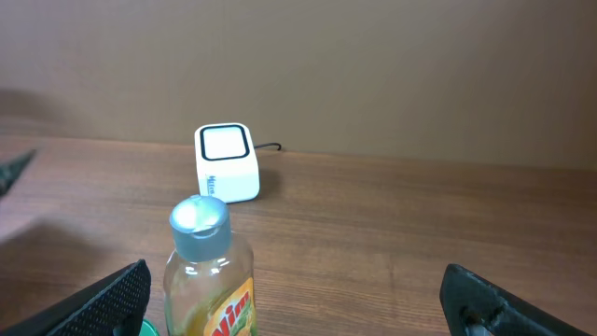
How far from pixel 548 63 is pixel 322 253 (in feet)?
1.60

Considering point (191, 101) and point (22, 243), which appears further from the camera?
point (191, 101)

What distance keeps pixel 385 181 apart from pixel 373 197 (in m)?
0.06

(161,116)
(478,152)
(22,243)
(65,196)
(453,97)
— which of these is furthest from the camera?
(161,116)

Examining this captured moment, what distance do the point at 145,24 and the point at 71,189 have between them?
0.32m

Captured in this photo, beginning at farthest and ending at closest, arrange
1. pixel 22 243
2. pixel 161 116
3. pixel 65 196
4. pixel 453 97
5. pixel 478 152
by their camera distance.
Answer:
pixel 161 116
pixel 478 152
pixel 453 97
pixel 65 196
pixel 22 243

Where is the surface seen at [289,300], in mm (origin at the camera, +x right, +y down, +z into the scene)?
(-6, 135, 306)

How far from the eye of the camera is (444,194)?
1.601 feet

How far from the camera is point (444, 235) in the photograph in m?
0.40

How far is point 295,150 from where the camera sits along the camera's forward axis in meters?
0.64

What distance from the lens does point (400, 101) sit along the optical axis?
55.6cm

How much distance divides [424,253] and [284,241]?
0.17 m

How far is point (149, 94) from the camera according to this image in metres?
0.62

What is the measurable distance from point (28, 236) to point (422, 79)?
0.64 meters

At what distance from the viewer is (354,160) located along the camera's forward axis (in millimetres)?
600

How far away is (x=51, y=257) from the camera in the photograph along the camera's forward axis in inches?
13.97

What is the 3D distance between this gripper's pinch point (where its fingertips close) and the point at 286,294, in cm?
23.8

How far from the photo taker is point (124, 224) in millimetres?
411

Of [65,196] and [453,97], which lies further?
[453,97]

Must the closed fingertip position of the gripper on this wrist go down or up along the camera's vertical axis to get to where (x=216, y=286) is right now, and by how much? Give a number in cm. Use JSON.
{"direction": "down", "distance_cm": 3.0}

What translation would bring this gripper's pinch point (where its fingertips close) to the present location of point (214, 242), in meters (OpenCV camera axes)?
(-0.042, 0.004, 0.064)

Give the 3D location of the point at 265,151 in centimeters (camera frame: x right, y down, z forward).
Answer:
(-6.3, -3.3, 63.5)

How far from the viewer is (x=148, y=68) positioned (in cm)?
59.9

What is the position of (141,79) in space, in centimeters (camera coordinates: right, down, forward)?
(-31.4, -17.8, 61.2)

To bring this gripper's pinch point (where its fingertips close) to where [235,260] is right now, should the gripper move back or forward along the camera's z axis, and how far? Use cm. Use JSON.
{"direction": "forward", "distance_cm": 7.8}

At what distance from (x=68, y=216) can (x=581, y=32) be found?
0.82m

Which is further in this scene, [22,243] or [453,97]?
[453,97]
